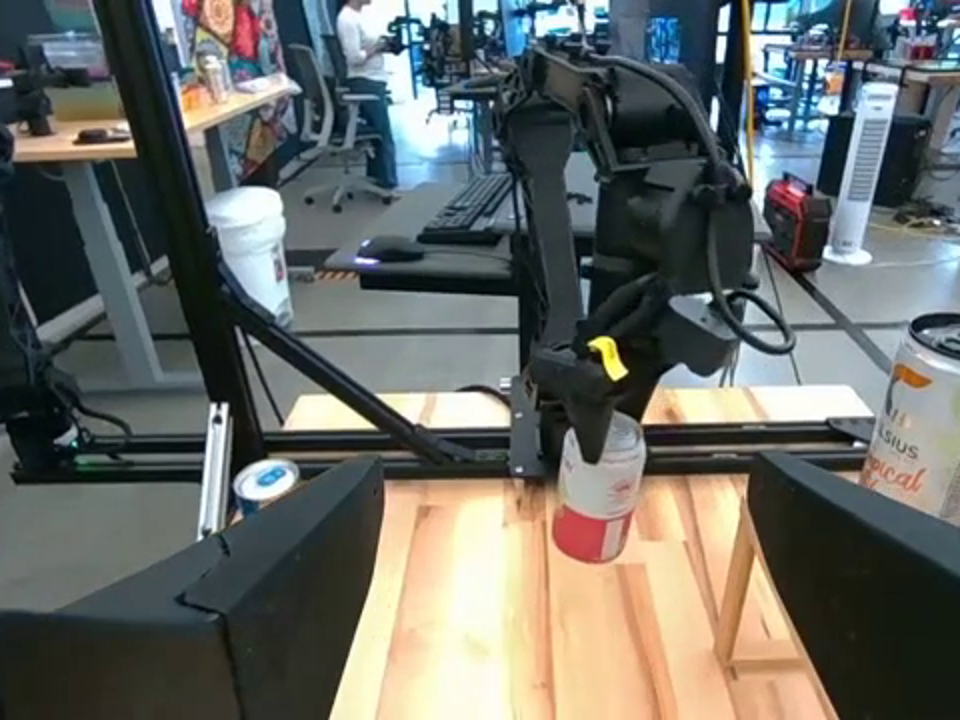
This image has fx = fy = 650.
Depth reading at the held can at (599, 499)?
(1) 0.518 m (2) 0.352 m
(1) 0.518 m
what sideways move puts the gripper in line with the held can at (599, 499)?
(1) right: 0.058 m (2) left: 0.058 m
(1) right: 0.058 m
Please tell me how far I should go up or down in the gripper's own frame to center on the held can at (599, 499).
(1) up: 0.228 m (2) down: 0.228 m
(2) down: 0.228 m
